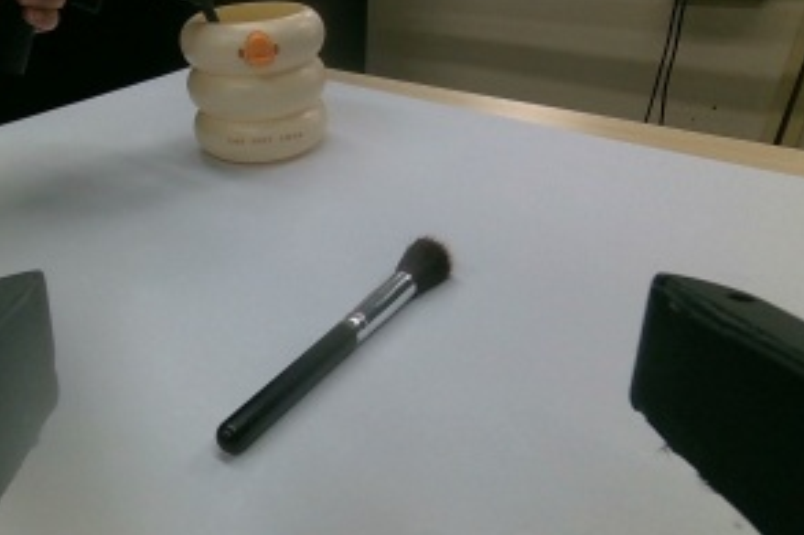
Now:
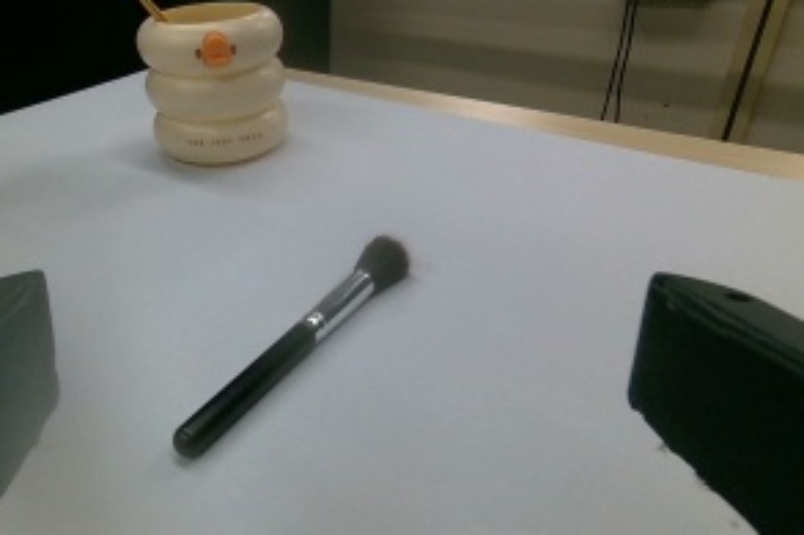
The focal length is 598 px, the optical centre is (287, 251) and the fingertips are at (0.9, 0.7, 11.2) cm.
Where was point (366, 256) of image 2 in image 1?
[407, 258]
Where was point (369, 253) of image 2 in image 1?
[410, 255]
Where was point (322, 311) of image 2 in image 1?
[364, 311]
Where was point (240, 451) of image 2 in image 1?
[281, 448]
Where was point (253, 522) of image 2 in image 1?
[295, 519]
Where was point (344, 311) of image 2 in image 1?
[386, 312]
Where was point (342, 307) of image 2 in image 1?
[384, 307]
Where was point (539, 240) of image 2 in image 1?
[582, 244]
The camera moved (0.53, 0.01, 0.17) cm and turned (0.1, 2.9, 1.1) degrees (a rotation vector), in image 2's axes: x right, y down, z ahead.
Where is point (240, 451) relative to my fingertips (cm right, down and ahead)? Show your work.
Same point in image 1: (281, 448)
Lens distortion: small, but the shift is too small to rely on once the turn is undone
Depth: about 21.1 cm
Right of the camera = (x - centre x) * depth / focal length = (240 - 287) * 21.1 / 598 = -1.7 cm
Down from the camera = (y - centre y) * depth / focal length = (451 - 251) * 21.1 / 598 = 7.1 cm
Offset = (right, down, depth) - fingertips = (-1.7, 7.1, 21.1) - (0.9, 0.7, 11.2) = (-2.6, 6.4, 9.9) cm
Between the fingers? no
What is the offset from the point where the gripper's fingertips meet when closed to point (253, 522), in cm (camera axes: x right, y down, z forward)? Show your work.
Same point in image 1: (295, 519)
Lens distortion: small
Without the rotation = (295, 519) rotated by (-0.1, -2.9, -1.1) degrees = (270, 520)
Shift in x = 270 - 253 = 17 px
Pixels from centre = 270 - 287 = -17 px
Depth = (focal length * move right - pixels from centre * move ahead) / shift = (598 * 0.53 - (-17) * 0.17) / 17 = (316.94 - (-2.89)) / 17 = 319.83 / 17 = 18.8 cm
Right of the camera = (x - centre x) * depth / focal length = (253 - 287) * 18.8 / 598 = -1.1 cm
Down from the camera = (y - centre y) * depth / focal length = (522 - 251) * 18.8 / 598 = 8.5 cm
Offset = (right, down, depth) - fingertips = (-1.1, 8.5, 18.8) - (0.9, 0.7, 11.2) = (-2.0, 7.8, 7.6) cm
Between the fingers? no
